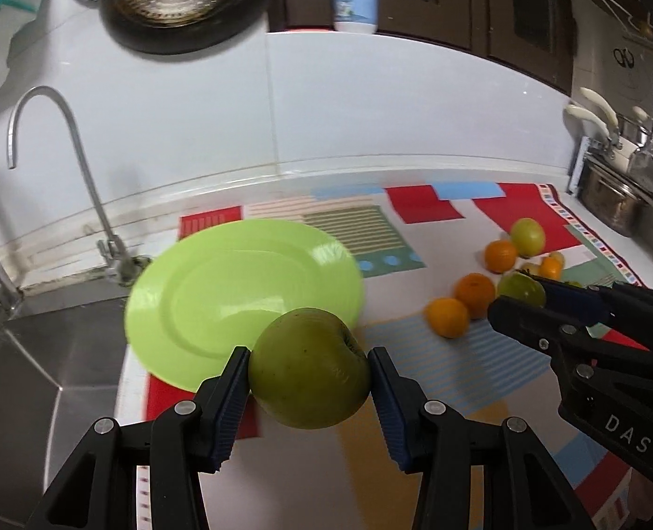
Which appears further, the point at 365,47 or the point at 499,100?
the point at 499,100

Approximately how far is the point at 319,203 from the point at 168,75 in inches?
10.53

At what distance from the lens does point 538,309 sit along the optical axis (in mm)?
106

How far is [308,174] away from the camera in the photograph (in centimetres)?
39.0

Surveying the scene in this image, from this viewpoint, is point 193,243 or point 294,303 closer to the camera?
point 294,303

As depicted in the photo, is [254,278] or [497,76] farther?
[497,76]

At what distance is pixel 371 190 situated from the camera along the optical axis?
407 mm

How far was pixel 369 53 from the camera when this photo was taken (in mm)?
303

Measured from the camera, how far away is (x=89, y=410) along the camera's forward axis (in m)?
0.170

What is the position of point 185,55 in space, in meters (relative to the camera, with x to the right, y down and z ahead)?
(-0.163, -0.256, 0.247)

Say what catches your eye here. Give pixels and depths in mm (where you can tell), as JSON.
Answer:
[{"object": "steel sink", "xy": [32, 360]}, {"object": "colander", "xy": [182, 3]}, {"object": "large green apple", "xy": [307, 368], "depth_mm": 92}, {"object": "tomato", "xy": [521, 289], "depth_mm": 128}, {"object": "lime green plate", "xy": [218, 289], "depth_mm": 261}]

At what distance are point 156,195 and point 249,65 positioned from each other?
0.215 m

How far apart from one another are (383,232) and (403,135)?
0.562 feet

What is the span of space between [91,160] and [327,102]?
0.337 metres

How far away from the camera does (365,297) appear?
0.261 metres

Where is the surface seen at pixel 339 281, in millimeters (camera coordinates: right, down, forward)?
(11, 15, 257)

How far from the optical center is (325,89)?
32.6 cm

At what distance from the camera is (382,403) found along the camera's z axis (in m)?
0.095
